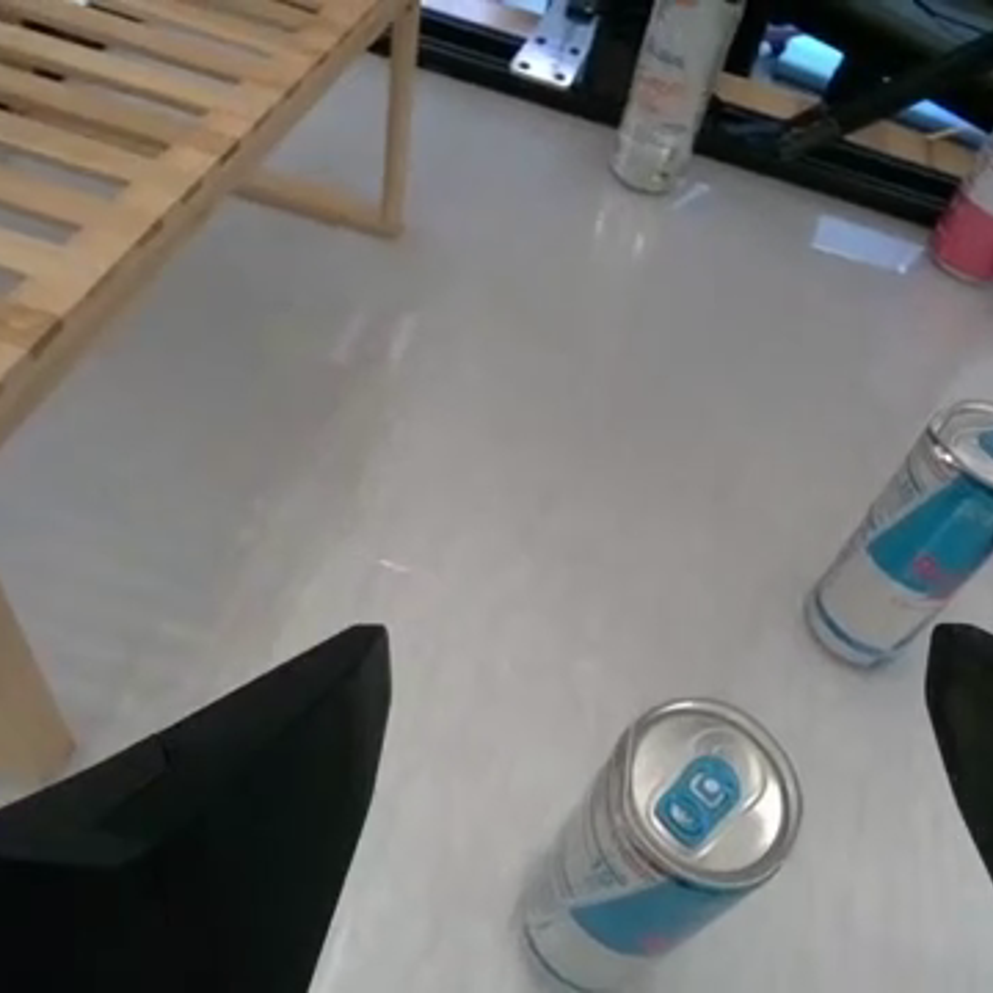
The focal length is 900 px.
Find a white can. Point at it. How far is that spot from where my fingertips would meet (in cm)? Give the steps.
Where the fingertips would meet: pixel (651, 662), depth ≈ 11.0 cm
White can: pixel (655, 119), depth ≈ 63.6 cm
Ahead = object depth - fingertip depth = 63.6 - 11.0 = 52.6 cm
Right of the fingertips ≈ 5.2 cm
Down from the fingertips ≈ -29.5 cm
Distance = √(ahead² + right² + down²) = √(52.6² + 5.2² + (-29.5)²) = 60.5 cm
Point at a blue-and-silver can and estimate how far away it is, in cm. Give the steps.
Position in the image: (980, 473)
Edge pixels: (884, 494), (971, 575)
Size in the image = √((971 - 884)² + (575 - 494)²) = 119 px
Real size ≈ 4.9 cm
Depth = focal length × real size / size in the image = 900 × 4.9 / 119 = 37.1 cm
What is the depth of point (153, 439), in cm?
42.8
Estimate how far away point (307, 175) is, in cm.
59.0
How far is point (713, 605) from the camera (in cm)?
44.0
